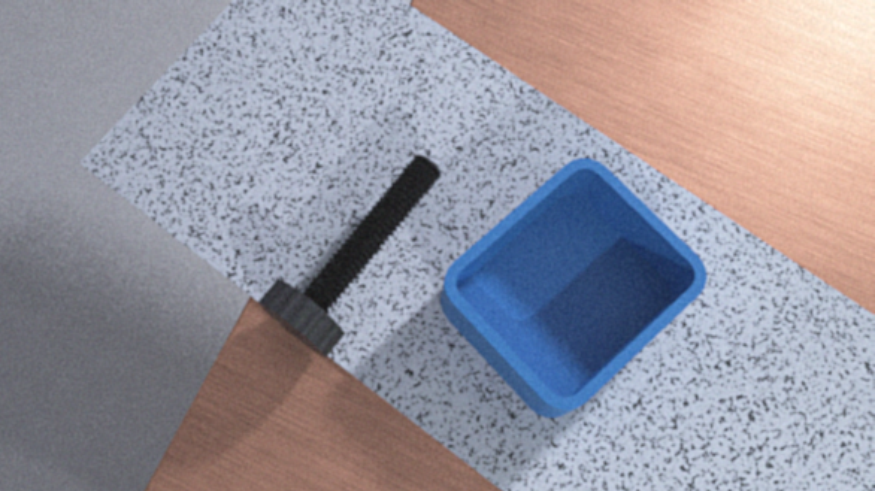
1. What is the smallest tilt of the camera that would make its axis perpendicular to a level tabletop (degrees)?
approx. 18 deg
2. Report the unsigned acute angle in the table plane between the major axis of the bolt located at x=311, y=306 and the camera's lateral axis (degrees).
approx. 53 deg
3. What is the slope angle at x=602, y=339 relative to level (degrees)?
approx. 0 deg
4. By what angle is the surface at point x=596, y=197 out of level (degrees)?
approx. 90 deg
